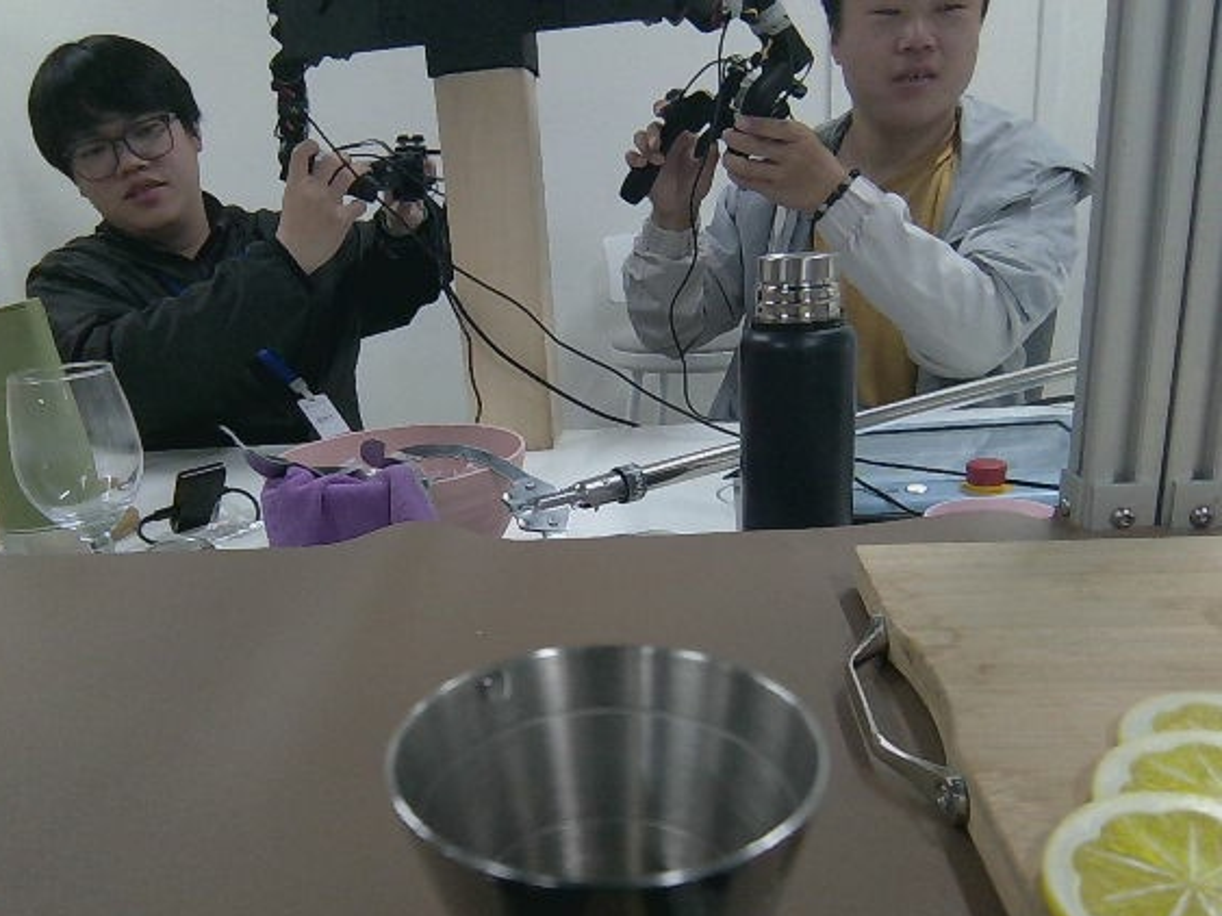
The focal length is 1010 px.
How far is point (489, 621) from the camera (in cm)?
42.8
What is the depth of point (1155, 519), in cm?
45.0
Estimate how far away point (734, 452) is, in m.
0.742
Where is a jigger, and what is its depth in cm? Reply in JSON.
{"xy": [606, 804], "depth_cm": 13.6}
